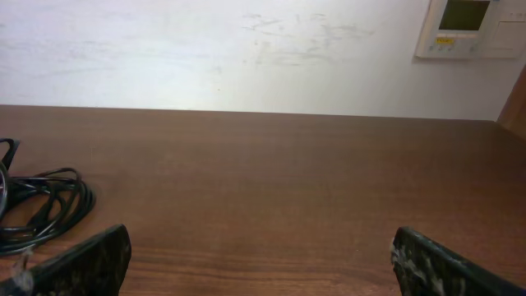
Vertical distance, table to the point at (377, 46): 158 millimeters
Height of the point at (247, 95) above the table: 41 millimeters
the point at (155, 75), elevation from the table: 81 millimeters
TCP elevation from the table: 167 millimeters
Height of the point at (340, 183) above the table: 0 millimeters
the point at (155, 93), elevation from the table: 39 millimeters
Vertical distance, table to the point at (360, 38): 172 millimeters
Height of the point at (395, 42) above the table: 167 millimeters
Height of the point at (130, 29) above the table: 173 millimeters
